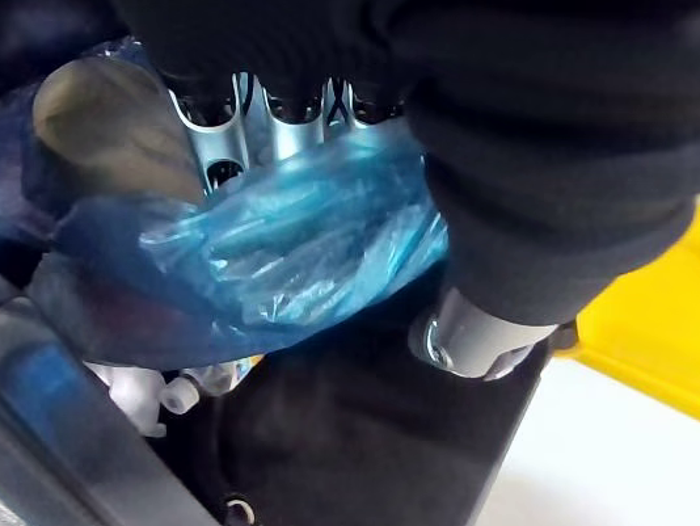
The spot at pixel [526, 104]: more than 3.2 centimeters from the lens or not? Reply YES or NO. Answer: YES.
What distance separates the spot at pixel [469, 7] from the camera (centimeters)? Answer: 4.7 centimeters.
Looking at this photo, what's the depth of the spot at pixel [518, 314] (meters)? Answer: 0.082 meters.
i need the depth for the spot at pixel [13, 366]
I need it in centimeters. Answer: 8.4 centimeters.
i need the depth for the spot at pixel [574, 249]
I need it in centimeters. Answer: 6.4 centimeters.
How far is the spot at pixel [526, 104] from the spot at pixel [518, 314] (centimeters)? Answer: 4.5 centimeters.
